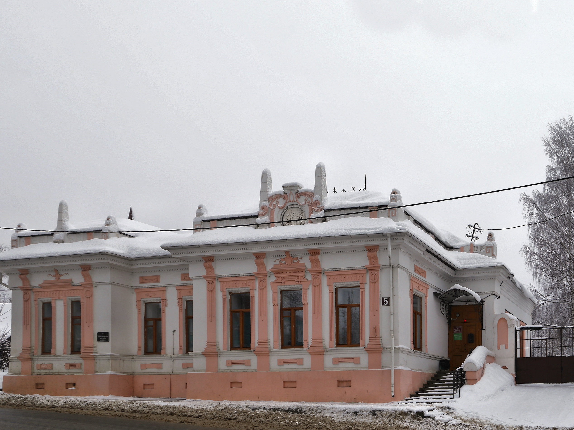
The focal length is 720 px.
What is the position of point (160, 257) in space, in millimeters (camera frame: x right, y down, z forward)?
(-4172, 1406, 23726)

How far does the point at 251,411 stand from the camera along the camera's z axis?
56.4 ft

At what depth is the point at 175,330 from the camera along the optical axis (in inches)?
931

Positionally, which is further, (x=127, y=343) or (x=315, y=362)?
(x=127, y=343)

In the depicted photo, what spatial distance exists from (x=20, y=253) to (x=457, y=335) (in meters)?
14.8

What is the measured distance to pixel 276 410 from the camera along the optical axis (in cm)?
1735

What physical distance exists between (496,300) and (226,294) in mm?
9118

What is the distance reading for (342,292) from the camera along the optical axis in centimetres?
2073

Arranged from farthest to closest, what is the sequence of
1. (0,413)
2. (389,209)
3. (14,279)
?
1. (14,279)
2. (389,209)
3. (0,413)

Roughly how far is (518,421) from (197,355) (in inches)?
387

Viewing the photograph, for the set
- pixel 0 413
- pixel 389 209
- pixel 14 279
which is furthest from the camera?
pixel 14 279

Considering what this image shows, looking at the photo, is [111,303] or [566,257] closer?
[111,303]

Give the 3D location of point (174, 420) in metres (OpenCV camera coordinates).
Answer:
(-2.53, 4.62, 16.15)

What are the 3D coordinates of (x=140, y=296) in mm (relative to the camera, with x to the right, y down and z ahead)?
(-4952, 2751, 24390)

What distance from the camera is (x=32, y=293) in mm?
24265

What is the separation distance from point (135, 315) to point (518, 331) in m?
13.6

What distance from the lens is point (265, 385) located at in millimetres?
20712

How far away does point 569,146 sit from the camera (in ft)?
99.1

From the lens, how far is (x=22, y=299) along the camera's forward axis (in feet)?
80.0

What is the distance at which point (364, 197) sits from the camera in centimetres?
2129

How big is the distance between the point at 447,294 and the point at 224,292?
23.4ft

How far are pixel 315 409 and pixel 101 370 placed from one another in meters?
8.81

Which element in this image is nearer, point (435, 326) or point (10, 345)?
point (435, 326)
